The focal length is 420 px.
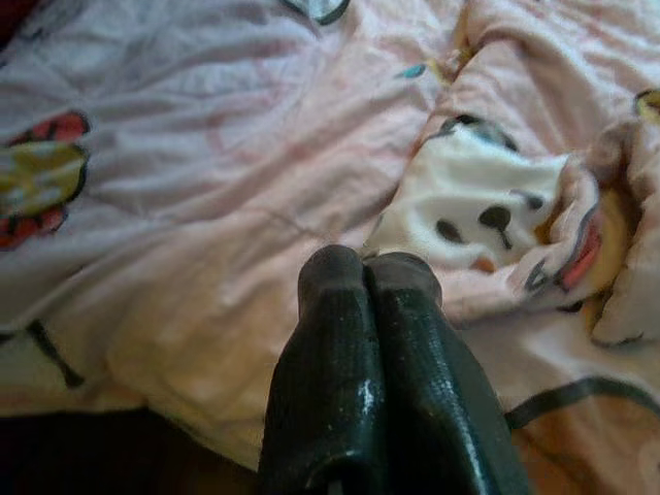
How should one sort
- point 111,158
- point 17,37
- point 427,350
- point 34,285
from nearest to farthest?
point 427,350 < point 34,285 < point 111,158 < point 17,37

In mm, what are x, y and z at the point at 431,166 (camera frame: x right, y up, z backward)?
(71, 57, -285)

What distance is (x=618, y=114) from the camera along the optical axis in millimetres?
328

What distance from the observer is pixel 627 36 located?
38.9 cm

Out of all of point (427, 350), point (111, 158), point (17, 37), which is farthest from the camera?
point (17, 37)

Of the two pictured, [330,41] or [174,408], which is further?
[330,41]

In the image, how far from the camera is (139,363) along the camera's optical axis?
26.6 centimetres

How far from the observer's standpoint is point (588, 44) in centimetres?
37.6

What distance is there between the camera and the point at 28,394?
0.27 metres

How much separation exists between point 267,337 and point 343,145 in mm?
151

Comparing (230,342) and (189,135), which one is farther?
(189,135)

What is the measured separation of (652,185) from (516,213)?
0.253ft

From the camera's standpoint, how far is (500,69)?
0.35 m

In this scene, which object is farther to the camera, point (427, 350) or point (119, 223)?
point (119, 223)

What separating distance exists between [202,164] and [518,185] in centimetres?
21.7

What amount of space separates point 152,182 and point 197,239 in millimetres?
58

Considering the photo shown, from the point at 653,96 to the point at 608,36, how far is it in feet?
0.29

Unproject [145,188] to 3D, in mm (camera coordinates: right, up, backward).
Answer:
(-124, 42, -283)

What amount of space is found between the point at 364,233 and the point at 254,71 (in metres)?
0.18

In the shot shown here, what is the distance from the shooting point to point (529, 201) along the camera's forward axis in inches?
10.42

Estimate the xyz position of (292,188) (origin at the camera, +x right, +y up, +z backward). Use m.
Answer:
(-0.025, 0.043, -0.289)

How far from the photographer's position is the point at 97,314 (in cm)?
25.9

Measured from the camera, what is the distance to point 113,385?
28.2 centimetres
